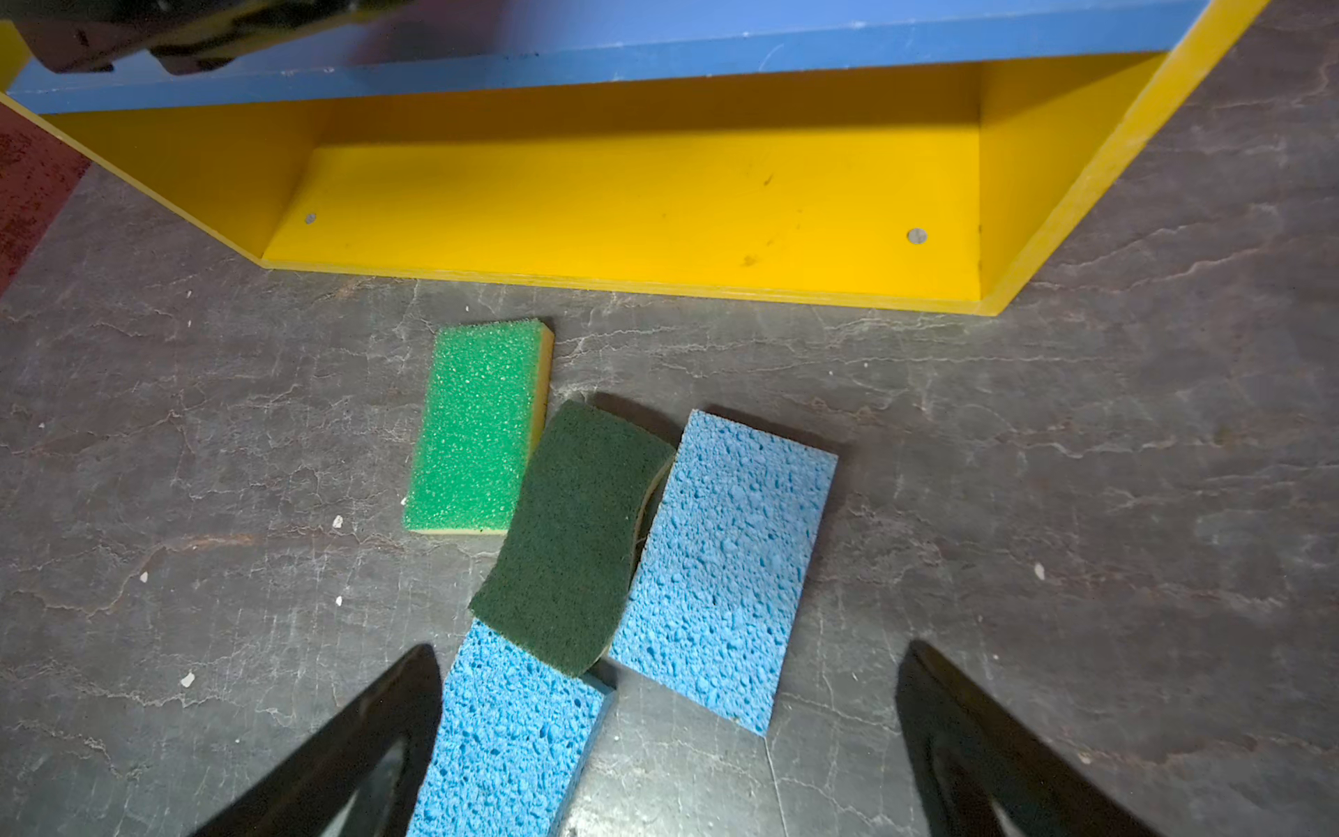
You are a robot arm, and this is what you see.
### What gripper opening do I need for the green sponge at (551, 600) (metres)? No need to be exact.
approx. 0.06 metres

### Any idea how wide the blue sponge at (704, 632) is (metres)? No need to be exact.
approx. 0.07 metres

### How much distance separates the camera from the green sponge at (551, 600) (metres)? No need to be exact.
approx. 0.22 metres

